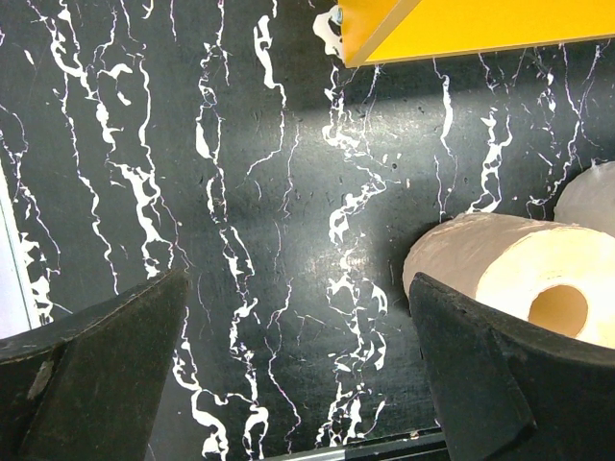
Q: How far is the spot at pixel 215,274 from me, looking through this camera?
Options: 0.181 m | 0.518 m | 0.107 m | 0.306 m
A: 0.306 m
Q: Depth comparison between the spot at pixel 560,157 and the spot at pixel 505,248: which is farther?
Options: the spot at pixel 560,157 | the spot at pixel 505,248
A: the spot at pixel 560,157
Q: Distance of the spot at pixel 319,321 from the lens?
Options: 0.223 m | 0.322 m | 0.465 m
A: 0.322 m
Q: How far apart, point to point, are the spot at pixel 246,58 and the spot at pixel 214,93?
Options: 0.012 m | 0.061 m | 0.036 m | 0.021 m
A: 0.036 m
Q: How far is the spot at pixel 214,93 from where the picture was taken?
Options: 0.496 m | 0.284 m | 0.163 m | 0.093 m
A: 0.284 m
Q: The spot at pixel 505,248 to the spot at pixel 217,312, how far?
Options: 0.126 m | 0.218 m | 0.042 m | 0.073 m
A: 0.218 m
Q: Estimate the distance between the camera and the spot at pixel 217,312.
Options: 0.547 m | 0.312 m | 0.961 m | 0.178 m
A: 0.312 m
